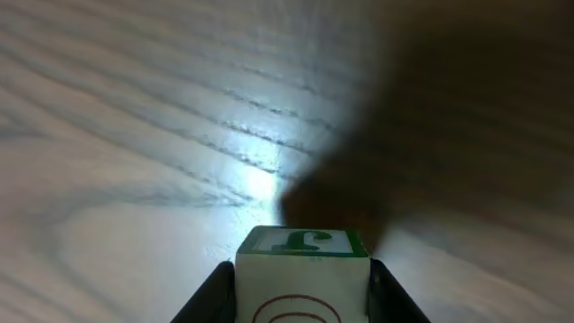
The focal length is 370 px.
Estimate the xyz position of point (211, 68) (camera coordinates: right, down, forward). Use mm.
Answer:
(-22, -27, 109)

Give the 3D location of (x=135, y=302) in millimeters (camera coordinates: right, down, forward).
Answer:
(-59, 55, 146)

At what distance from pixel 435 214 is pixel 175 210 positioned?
0.083 m

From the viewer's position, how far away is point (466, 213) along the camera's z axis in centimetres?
10.2

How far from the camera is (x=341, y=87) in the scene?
0.101 meters

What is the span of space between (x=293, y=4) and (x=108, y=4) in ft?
0.186

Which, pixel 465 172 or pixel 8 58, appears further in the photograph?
pixel 8 58

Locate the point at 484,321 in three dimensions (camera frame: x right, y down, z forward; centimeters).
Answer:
(6.0, 4.8, 11.0)

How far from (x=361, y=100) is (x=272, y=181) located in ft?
0.119

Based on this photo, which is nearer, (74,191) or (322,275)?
(322,275)

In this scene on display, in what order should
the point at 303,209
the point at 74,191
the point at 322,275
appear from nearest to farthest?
1. the point at 322,275
2. the point at 303,209
3. the point at 74,191

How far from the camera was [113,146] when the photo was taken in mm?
126

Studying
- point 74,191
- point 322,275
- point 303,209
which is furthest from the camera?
point 74,191

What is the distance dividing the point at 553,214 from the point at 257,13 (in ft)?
0.313

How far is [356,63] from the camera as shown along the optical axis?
0.098m

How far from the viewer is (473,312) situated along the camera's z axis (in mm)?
110

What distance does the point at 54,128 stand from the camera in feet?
0.427

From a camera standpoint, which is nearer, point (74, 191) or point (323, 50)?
point (323, 50)

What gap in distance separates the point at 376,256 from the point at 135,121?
0.286ft

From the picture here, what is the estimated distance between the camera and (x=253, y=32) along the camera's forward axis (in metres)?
0.102

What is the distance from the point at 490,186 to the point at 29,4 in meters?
0.149

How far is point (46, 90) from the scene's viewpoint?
4.97 inches

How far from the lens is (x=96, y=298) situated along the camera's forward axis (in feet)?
0.494
